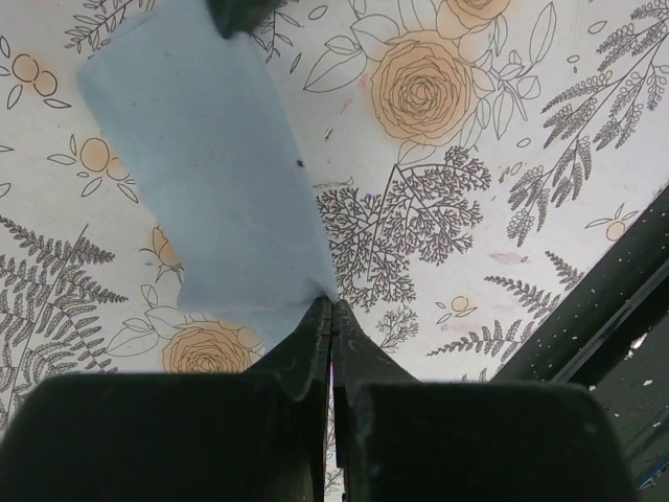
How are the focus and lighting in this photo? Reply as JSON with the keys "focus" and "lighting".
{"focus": "slightly soft, with a blurry dark shape at the top edge", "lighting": "fairly even and a little dim"}
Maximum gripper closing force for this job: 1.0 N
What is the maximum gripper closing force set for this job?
1.0 N
does pixel x=84, y=256 exceed 7.7 cm in distance from the camera
Yes
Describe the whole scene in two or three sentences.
A dark gripper reaches in from the bottom of the view, with its tips at the corner of a piece of light blue fabric. The fabric lies on a white surface printed with orange flowers, ferns and leafy sprigs. A dark strip runs along the lower right, and a blurry dark green shape shows at the top.
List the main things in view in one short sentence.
In view are a dark gripper, a light blue cloth, a floral-patterned surface, a dark strip at the lower right and a dark green shape at the top.
The light blue cloth seen at x=199, y=178 or pixel x=645, y=438: which one is farther away from the camera? Use a full sentence.
Of the light blue cloth seen at x=199, y=178 and pixel x=645, y=438, the one sitting further away is pixel x=645, y=438.
